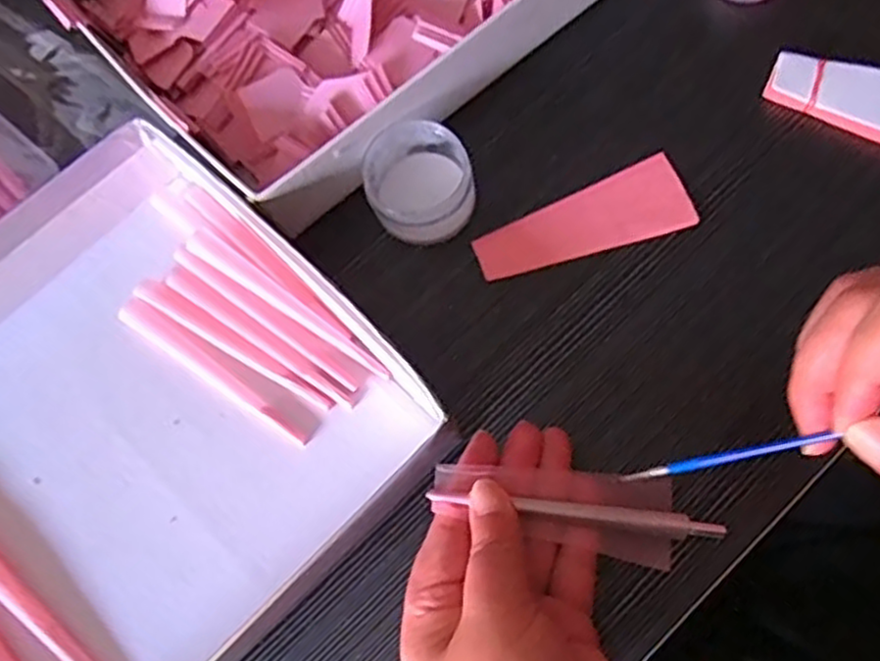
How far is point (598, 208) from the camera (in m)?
0.36
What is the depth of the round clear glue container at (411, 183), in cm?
35.4
